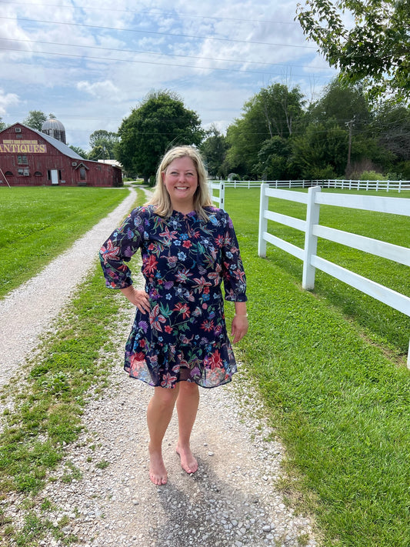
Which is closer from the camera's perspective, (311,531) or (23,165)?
(311,531)

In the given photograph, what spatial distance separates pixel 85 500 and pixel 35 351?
6.72ft

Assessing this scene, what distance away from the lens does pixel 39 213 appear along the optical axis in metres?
14.0

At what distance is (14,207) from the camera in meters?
15.6

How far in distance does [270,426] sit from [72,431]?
1356 millimetres

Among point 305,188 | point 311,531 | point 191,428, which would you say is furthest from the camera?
point 305,188

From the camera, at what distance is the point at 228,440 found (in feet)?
8.27

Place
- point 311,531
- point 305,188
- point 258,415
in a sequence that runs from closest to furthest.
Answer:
point 311,531 < point 258,415 < point 305,188

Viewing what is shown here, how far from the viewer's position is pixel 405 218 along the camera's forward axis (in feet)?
45.3

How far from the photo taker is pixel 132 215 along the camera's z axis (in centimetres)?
203

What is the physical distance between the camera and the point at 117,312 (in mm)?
4727

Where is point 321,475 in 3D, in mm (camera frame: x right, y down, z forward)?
(659, 1135, 2107)

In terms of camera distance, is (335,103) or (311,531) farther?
(335,103)

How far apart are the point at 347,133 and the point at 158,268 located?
5353cm

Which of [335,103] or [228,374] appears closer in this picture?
[228,374]

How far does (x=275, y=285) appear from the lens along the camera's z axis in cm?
564

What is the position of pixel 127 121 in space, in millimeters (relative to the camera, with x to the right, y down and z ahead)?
(-10716, -21007, 51594)

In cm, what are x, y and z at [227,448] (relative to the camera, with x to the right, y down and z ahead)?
(15, 115, 245)

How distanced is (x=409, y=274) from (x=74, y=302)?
5338 millimetres

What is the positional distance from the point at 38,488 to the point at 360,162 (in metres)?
54.4

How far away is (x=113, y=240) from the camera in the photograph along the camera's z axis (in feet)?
6.57

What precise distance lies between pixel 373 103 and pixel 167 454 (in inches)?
280

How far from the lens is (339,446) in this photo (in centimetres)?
232
